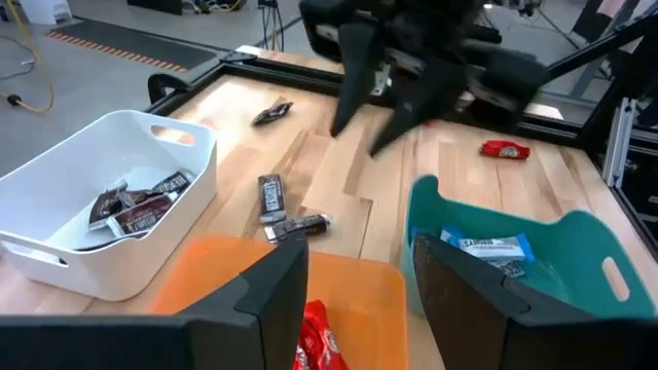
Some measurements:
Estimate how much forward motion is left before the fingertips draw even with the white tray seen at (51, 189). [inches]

8.4 in

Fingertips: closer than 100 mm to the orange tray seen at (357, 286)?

No

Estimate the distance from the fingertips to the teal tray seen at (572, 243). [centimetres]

35.3 cm

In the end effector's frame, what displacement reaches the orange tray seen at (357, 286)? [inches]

0.5 in right, 5.1 in down and 6.1 in forward

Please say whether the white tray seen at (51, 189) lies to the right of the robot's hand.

No

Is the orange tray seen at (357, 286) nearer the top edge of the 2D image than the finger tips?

No

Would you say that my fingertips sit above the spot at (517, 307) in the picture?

Yes

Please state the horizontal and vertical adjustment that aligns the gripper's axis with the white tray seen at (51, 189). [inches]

11.6 in left and 2.3 in down

